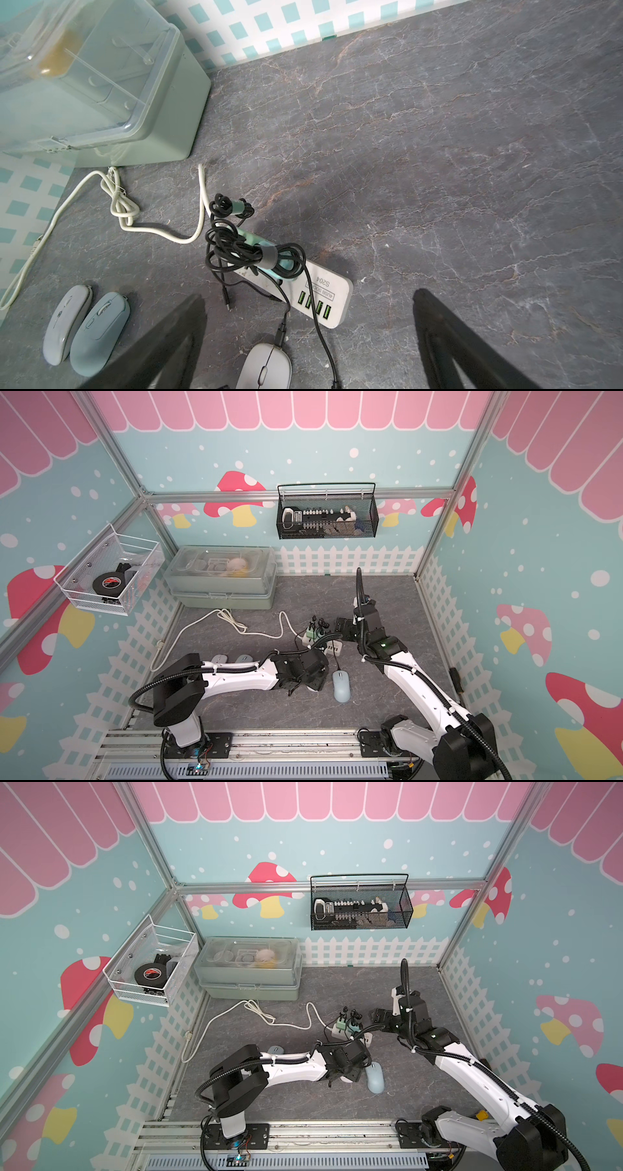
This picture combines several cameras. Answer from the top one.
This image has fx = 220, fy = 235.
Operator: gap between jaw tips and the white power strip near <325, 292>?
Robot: About 159 millimetres
